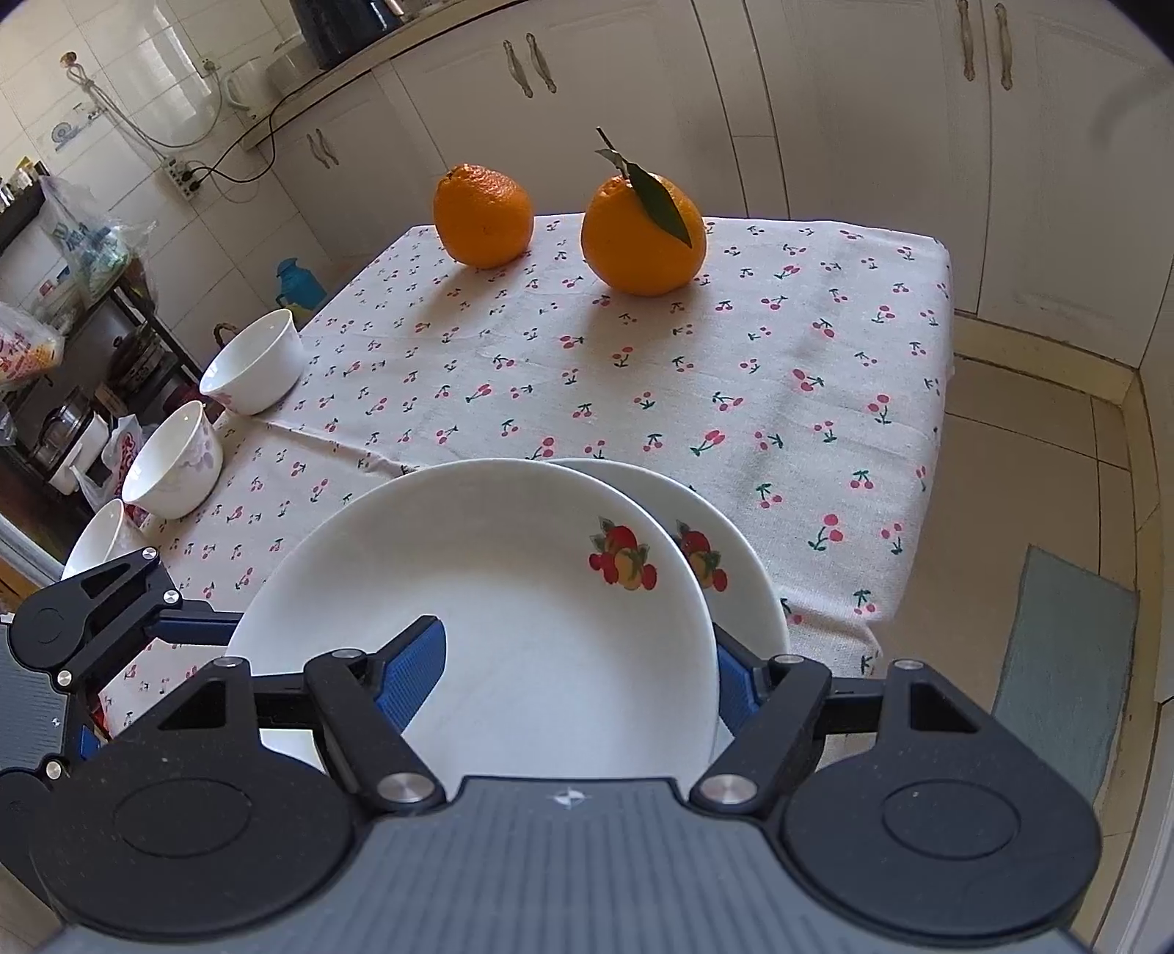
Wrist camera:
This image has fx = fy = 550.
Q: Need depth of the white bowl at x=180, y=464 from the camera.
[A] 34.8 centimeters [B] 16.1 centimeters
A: A
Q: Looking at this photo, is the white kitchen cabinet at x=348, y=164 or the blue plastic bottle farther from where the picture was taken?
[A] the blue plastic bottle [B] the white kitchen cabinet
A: A
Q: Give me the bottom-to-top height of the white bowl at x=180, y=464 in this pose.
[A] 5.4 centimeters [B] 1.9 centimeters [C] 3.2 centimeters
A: A
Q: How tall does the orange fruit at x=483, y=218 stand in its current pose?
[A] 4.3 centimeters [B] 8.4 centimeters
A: B
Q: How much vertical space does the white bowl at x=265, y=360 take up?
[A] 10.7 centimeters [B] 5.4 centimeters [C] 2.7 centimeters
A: B
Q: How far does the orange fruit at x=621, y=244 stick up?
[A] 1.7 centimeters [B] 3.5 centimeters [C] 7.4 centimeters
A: C
